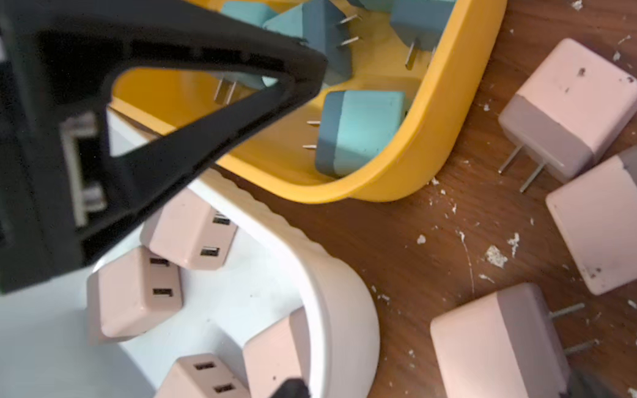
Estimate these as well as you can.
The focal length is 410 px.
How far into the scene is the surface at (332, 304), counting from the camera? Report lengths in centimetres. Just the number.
16.3

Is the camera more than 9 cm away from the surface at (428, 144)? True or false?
true

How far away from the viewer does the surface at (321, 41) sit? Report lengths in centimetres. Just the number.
23.4

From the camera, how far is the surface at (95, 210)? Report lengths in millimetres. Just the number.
112

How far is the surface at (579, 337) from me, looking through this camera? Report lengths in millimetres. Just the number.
157

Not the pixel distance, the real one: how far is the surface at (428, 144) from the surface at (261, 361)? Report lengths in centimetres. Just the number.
12.5

